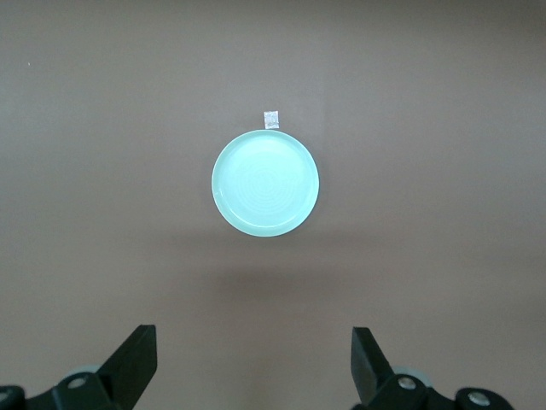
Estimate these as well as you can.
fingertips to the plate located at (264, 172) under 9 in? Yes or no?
no

